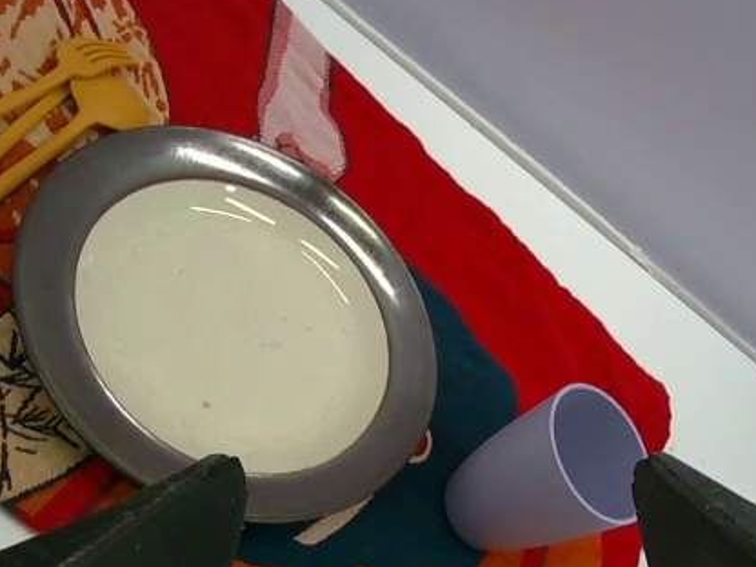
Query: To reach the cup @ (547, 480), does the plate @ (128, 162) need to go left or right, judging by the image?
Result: right
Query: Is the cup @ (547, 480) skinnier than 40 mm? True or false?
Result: false
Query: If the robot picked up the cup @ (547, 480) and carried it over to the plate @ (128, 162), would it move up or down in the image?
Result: up
